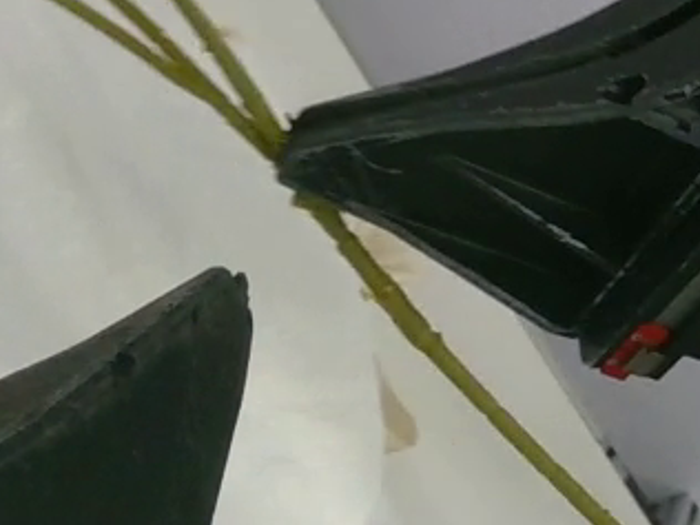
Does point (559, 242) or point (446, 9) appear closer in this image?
point (559, 242)

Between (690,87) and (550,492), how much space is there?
1.734ft

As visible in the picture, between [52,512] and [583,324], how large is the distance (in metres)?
0.154

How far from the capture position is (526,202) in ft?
0.704

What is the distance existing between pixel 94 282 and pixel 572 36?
1.054ft

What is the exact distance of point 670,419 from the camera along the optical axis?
81.9 centimetres

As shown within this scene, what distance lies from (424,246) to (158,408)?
0.117m

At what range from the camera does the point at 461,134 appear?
20.6 centimetres

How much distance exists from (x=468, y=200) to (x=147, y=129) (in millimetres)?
354

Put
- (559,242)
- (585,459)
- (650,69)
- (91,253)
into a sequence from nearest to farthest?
(650,69)
(559,242)
(91,253)
(585,459)

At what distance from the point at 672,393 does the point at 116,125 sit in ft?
1.725

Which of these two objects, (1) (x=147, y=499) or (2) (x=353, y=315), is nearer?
(1) (x=147, y=499)

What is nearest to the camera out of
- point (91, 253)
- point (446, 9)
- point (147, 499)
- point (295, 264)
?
point (147, 499)

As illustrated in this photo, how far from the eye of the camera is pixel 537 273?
226mm

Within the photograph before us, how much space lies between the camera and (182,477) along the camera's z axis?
0.414 ft

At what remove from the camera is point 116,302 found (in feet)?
1.572

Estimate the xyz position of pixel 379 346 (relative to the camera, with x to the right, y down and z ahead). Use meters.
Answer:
(0.021, 0.050, 0.599)

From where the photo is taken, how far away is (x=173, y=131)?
1.811 feet

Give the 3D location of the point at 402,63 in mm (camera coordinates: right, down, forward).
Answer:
(46, -174, 828)

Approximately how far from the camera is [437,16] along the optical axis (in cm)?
79.9

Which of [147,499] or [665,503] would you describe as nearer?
[147,499]

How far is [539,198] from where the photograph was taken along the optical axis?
212 mm

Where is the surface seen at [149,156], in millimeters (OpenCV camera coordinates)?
(-104, -58, 532)
